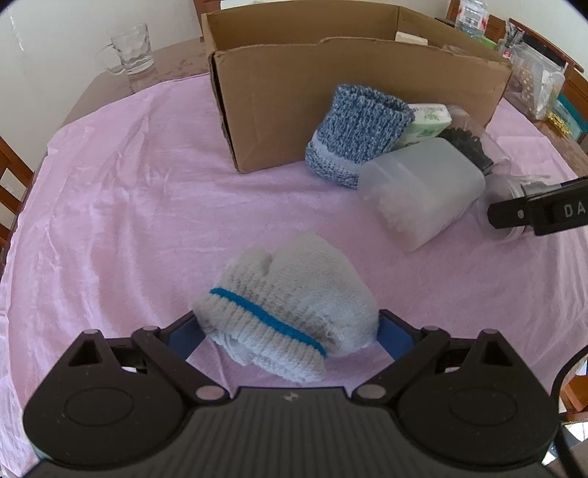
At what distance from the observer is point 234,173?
0.220 meters

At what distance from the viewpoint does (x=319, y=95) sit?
0.551 feet

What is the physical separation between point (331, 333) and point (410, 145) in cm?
14.9

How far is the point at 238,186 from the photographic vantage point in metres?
0.212

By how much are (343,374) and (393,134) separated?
0.150 meters

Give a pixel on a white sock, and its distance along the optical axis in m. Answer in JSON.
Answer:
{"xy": [290, 309], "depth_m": 0.120}

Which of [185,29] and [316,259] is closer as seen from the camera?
[316,259]

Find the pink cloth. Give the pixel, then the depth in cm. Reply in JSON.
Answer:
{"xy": [129, 206], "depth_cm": 20.7}

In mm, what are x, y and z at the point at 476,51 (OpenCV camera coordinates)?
(213, -224, 198)

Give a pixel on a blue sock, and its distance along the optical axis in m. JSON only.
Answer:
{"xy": [353, 136], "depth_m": 0.165}

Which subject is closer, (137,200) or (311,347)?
(311,347)

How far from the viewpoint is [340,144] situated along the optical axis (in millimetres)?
171

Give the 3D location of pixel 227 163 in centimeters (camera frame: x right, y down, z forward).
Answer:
(-5.5, -7.3, 22.7)

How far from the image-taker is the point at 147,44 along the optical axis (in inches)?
14.86

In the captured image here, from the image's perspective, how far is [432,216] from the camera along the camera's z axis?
0.491 feet

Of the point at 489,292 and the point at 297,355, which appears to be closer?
the point at 297,355

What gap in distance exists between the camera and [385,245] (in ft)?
0.597

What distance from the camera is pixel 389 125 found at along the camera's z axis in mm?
151

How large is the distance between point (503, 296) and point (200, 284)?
0.217m

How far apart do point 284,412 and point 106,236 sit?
0.689 ft

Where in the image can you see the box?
(328,94)

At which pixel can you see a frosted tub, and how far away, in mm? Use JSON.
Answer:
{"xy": [423, 191], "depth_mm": 154}
